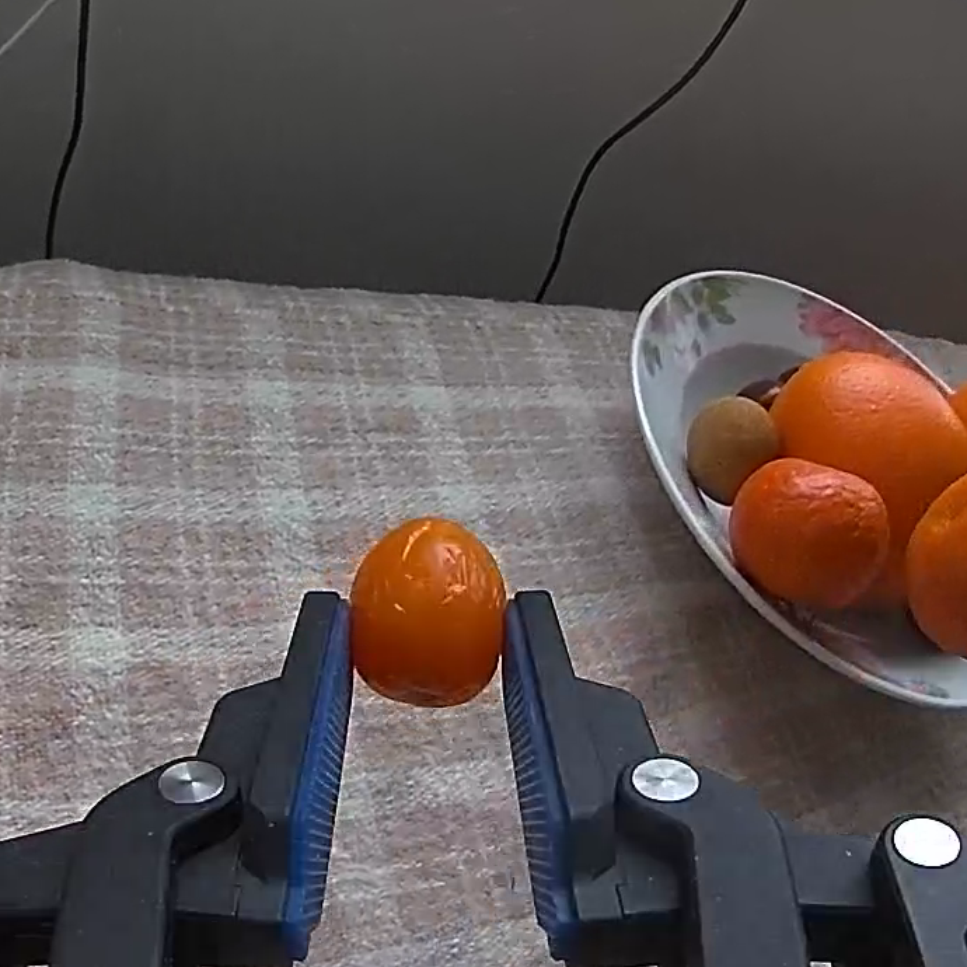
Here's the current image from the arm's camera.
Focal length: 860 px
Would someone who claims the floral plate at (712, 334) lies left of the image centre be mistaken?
Yes
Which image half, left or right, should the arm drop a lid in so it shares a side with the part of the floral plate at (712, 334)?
Right
